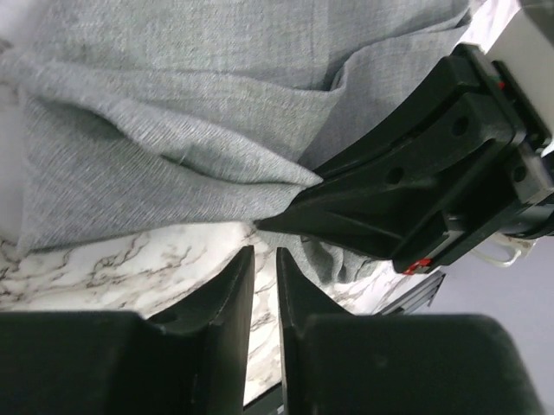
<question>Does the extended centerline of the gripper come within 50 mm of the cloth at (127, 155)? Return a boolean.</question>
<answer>false</answer>
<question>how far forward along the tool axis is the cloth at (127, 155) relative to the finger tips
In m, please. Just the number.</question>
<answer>0.012</answer>
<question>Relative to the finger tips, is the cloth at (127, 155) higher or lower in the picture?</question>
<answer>higher</answer>
